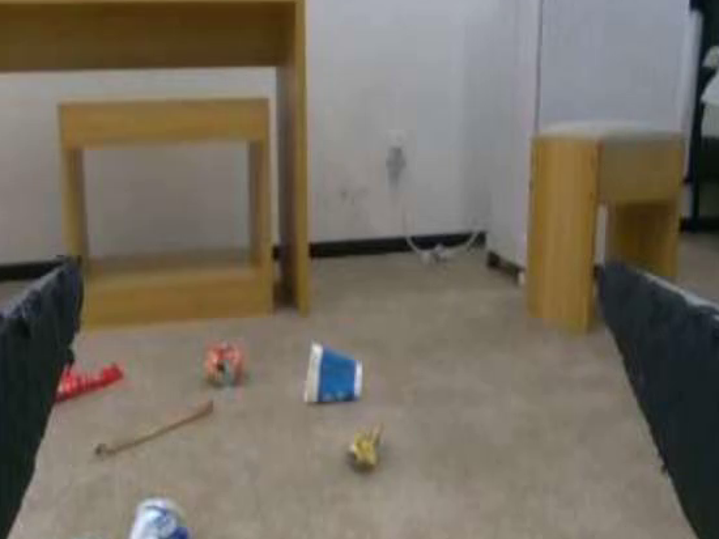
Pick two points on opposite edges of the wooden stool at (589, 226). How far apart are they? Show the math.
Actual size ≈ 40.6 cm
Endpoints: (530, 224), (677, 231)
Size in pixels = √((677 − 530)² + (231 − 224)²) = 147 px
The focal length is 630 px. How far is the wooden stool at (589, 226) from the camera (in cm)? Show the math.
Depth = focal length × actual size / size in pixels = 630 × 40.6 / 147 = 174.0 cm
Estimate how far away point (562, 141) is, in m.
1.679
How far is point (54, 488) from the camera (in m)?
1.054
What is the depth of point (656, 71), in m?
2.012
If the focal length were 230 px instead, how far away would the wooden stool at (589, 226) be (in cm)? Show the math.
Depth = focal length × actual size / size in pixels = 230 × 40.6 / 147 = 63.5 cm
